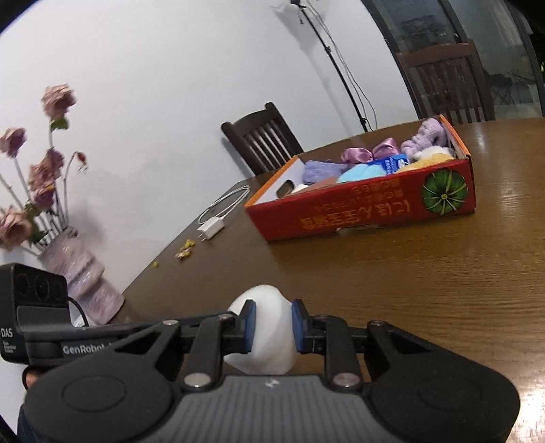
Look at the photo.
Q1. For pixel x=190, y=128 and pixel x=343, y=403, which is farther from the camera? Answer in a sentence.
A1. Pixel x=190, y=128 is farther.

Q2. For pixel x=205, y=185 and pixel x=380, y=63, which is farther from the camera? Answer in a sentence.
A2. Pixel x=380, y=63 is farther.

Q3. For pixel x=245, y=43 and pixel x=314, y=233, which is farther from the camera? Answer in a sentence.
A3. Pixel x=245, y=43 is farther.

